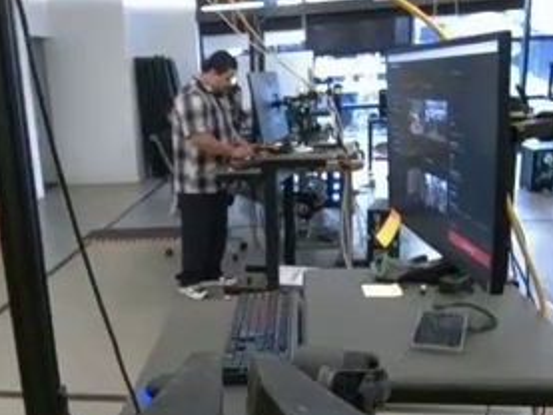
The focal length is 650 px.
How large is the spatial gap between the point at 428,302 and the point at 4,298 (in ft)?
12.276

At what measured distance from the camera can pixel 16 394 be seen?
2981mm

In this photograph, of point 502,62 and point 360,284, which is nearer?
point 502,62

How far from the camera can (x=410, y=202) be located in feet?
4.529

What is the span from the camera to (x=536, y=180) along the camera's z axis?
7.357 meters

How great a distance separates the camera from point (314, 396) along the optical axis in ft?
0.286

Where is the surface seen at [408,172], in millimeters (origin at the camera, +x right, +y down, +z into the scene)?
(260, -68, 1385)

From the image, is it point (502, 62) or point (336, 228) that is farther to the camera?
point (336, 228)

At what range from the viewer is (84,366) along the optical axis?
331.7 cm

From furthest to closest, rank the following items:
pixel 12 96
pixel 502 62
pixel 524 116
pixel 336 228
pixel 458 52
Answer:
pixel 336 228 → pixel 524 116 → pixel 458 52 → pixel 502 62 → pixel 12 96

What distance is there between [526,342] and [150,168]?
5632 millimetres

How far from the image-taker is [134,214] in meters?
5.852

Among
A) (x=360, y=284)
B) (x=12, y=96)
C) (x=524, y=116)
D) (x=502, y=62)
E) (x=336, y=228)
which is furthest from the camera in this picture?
(x=336, y=228)

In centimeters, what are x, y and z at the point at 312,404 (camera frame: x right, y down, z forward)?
(0.5, 2.6, 8.4)

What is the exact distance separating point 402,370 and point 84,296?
3.668 meters

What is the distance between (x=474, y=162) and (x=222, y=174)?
2.854 m

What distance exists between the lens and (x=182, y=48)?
6.302 m

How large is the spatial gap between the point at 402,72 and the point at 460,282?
457mm

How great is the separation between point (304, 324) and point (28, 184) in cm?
78.7

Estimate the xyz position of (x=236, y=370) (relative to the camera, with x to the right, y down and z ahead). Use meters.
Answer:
(-0.076, 0.304, 1.190)

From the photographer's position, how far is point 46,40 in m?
6.139

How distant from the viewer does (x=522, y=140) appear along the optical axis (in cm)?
131.7
